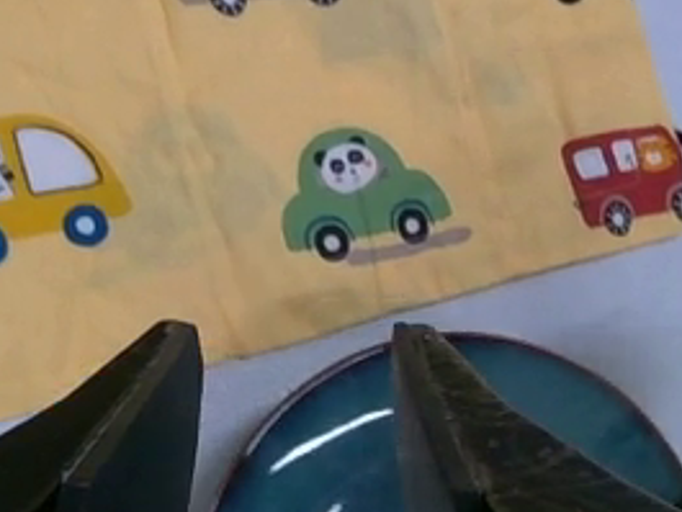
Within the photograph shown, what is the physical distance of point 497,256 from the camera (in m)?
0.506

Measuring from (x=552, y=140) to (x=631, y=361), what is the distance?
124 millimetres

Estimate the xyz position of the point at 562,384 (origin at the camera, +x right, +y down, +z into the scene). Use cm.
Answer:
(10.4, 6.0, 47.6)

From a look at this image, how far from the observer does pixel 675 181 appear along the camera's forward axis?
22.29 inches

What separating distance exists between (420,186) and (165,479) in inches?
14.83

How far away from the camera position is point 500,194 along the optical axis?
51.2cm

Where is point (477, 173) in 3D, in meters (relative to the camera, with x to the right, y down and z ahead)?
(0.069, -0.042, 0.507)

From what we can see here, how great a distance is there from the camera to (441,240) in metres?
0.492

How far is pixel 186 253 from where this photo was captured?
0.434m

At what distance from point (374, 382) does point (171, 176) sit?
4.95 inches

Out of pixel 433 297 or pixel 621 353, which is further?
pixel 621 353

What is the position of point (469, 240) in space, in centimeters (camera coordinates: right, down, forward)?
(6.3, -0.8, 49.9)

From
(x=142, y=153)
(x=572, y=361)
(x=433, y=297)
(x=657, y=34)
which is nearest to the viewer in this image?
(x=142, y=153)

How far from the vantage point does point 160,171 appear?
1.424 feet

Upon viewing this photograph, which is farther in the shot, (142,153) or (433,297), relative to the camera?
(433,297)

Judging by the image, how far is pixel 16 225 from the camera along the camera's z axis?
1.326 feet

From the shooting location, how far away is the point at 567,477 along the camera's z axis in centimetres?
8.8

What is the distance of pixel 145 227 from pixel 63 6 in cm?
10.1

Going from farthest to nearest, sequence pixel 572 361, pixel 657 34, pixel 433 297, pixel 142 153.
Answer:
pixel 657 34, pixel 572 361, pixel 433 297, pixel 142 153

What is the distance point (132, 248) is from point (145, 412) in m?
0.322

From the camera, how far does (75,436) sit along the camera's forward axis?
98 mm

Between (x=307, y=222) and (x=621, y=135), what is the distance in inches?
7.86
